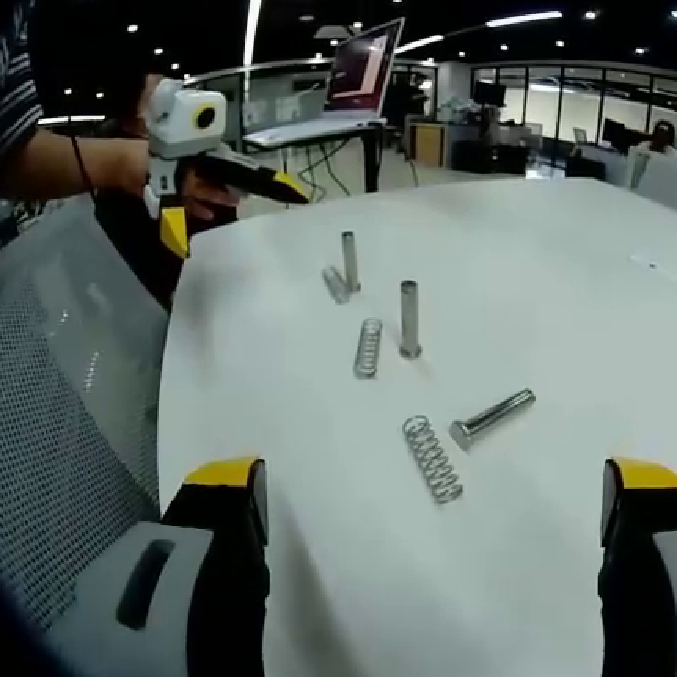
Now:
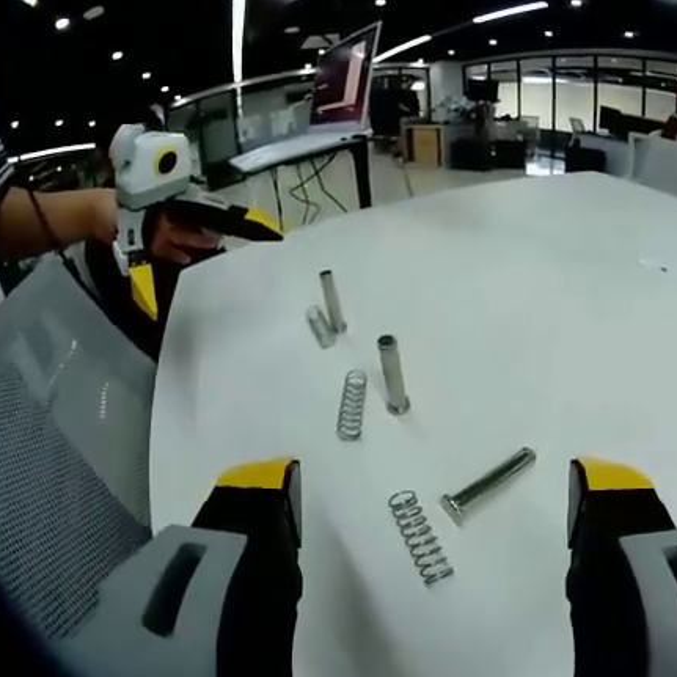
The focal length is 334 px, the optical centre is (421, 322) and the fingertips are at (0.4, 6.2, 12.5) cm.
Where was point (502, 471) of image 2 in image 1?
[507, 404]
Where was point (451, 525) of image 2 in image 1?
[460, 451]
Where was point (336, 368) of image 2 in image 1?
[352, 319]
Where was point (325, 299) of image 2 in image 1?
[344, 258]
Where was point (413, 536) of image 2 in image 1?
[426, 457]
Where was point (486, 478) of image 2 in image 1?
[493, 409]
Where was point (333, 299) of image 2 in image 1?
[352, 259]
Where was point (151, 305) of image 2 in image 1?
[182, 245]
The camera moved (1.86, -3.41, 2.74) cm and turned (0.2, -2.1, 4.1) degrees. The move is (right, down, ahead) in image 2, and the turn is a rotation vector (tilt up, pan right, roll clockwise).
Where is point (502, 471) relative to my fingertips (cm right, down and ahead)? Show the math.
Same point in image 1: (507, 404)
Lens distortion: too large to triangulate
Depth by eye ≈ 16.5 cm
Right of the camera ≈ 4.4 cm
Down from the camera ≈ 8.1 cm
From the fingertips = (right, down, depth) − fingertips = (4.4, 8.1, 16.5) − (0.4, 6.2, 12.5) = (4.0, 1.9, 4.0) cm
Between the fingers? no
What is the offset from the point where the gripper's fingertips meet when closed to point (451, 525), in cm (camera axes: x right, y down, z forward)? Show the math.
Same point in image 1: (460, 451)
Lens distortion: too large to triangulate
Depth by eye ≈ 14.9 cm
Right of the camera ≈ 1.5 cm
Down from the camera ≈ 10.5 cm
From the fingertips = (right, down, depth) − fingertips = (1.5, 10.5, 14.9) − (0.4, 6.2, 12.5) = (1.1, 4.3, 2.4) cm
Between the fingers? no
